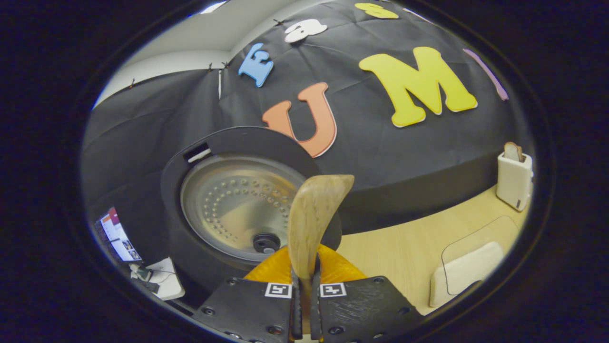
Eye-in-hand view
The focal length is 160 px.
measured depth of the surface at (404, 156) ... 40.5 cm.
the surface at (342, 292) observed depth ... 6.1 cm.
depth reading for the surface at (413, 234) ... 35.9 cm.
camera depth of the surface at (429, 215) ... 41.2 cm.
the surface at (310, 85) distance to camera ... 50.1 cm.
the surface at (239, 86) z distance from camera ... 69.0 cm.
distance the surface at (404, 156) to the surface at (413, 234) ... 27.6 cm.
direct distance the surface at (239, 86)–the surface at (429, 215) ... 116.6 cm.
